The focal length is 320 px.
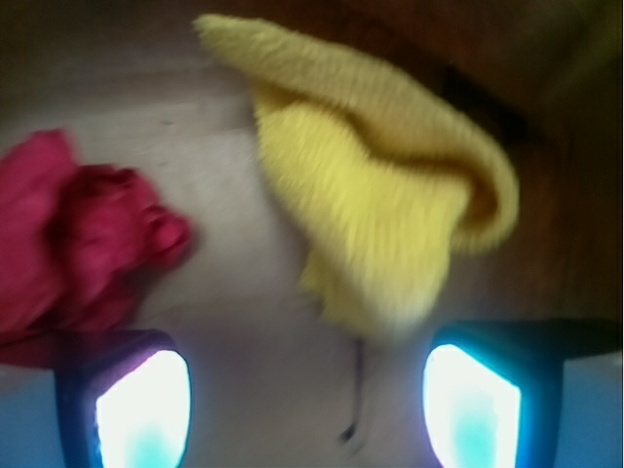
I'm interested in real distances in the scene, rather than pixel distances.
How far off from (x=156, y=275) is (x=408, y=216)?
88 mm

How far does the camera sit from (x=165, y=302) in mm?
115

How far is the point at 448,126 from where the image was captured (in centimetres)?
7.6

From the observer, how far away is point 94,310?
96mm

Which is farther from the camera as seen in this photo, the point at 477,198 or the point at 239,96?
the point at 239,96

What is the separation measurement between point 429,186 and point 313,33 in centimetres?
8.0

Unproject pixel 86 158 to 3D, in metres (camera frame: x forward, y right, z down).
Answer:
(0.108, -0.073, -0.028)

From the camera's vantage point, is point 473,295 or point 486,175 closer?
point 486,175

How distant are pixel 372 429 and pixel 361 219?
0.322ft

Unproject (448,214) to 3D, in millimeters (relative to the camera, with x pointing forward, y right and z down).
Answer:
(78, 37, -6)

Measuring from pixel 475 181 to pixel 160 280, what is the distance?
10.5 cm

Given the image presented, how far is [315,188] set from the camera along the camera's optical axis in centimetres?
8.7

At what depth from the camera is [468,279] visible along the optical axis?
0.429 feet

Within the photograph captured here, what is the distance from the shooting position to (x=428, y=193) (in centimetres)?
8.1

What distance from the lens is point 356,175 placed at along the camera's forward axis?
0.086 m

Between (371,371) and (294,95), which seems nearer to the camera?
(294,95)

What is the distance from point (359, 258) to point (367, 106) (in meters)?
0.039

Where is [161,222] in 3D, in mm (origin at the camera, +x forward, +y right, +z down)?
(101, -43, -5)

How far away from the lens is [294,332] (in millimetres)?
124

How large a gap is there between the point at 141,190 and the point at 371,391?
0.115m

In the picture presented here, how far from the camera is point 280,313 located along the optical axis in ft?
0.403
